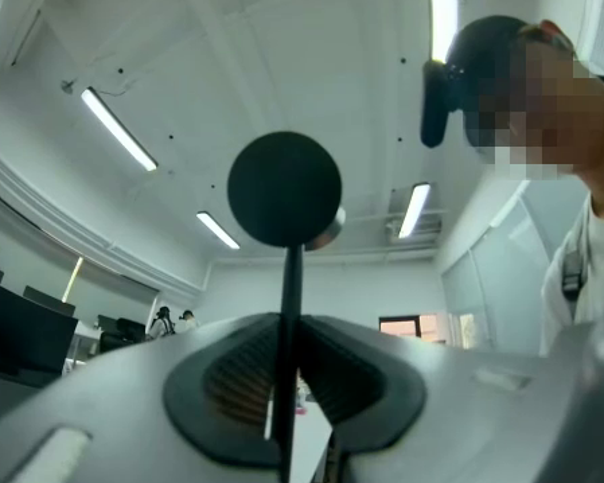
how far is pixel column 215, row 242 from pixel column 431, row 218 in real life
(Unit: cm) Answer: 497.7
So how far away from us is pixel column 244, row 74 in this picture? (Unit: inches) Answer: 65.1
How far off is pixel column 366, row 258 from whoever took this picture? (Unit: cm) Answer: 411.7
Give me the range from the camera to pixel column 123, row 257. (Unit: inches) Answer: 113.2
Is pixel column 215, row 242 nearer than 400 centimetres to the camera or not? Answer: No
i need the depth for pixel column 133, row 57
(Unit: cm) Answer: 134.7
